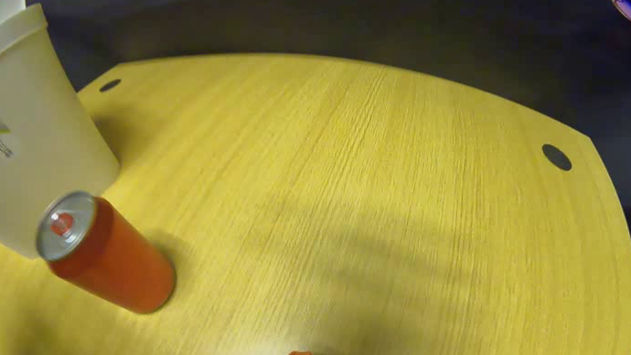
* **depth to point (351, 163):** 0.296m.
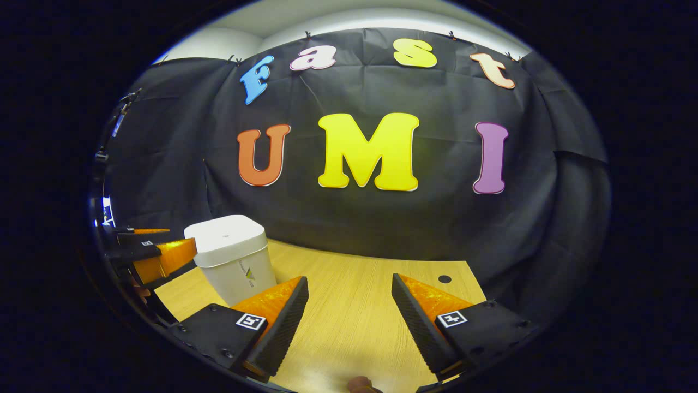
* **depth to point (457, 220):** 0.556m.
